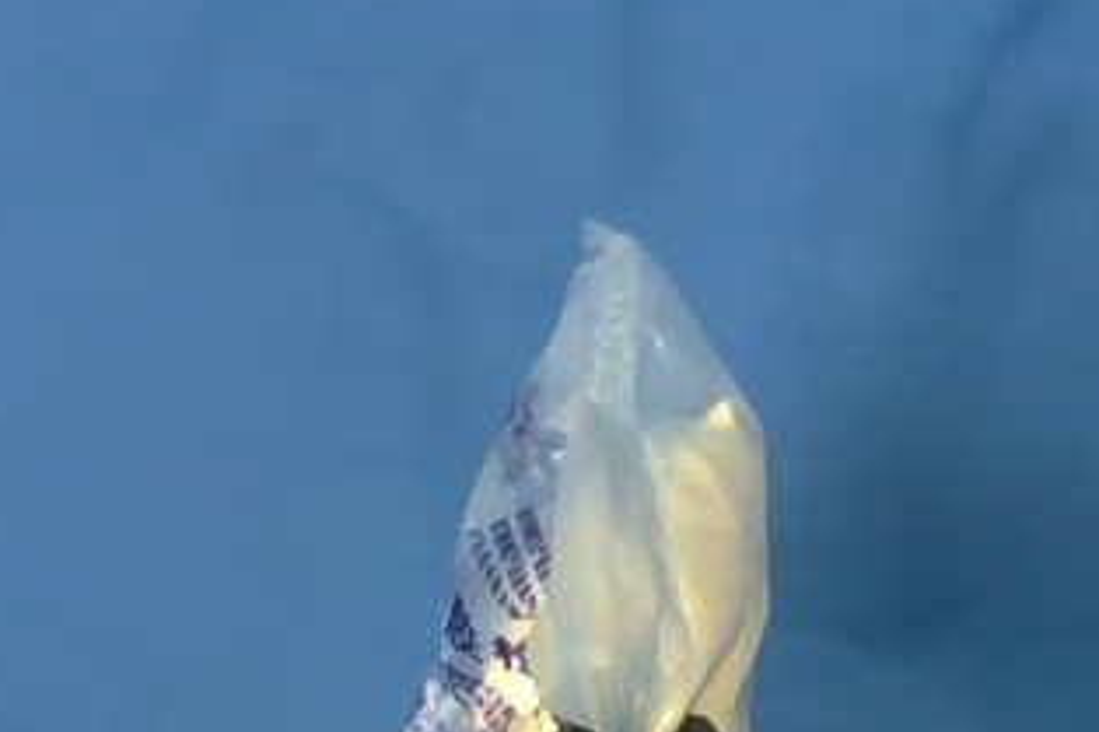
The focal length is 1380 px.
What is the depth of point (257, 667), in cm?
30.6
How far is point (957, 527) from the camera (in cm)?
26.3
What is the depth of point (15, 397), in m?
0.313
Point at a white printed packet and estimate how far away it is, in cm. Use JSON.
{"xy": [607, 597], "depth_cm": 13.8}
